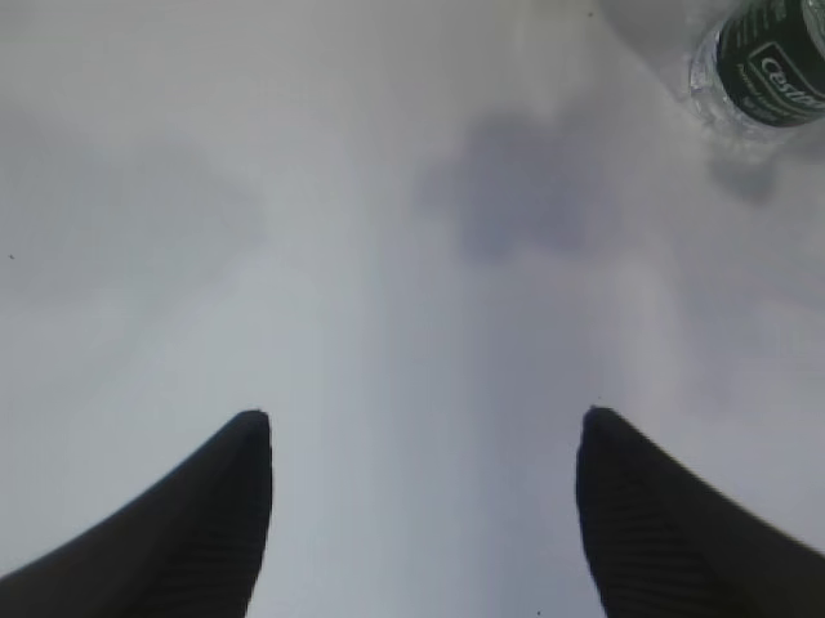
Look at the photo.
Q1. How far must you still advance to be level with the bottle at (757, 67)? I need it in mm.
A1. 163 millimetres

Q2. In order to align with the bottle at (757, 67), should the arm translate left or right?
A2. Right

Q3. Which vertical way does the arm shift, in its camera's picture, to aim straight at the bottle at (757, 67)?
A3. Up

